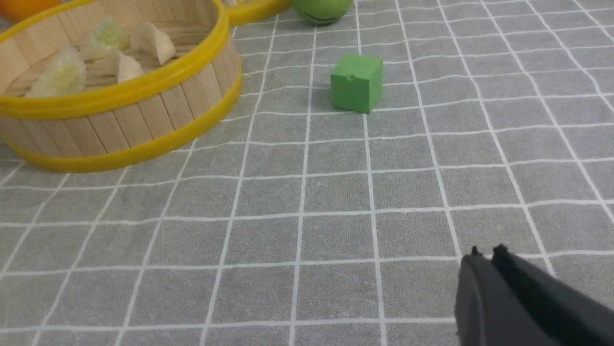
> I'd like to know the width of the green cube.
46 mm
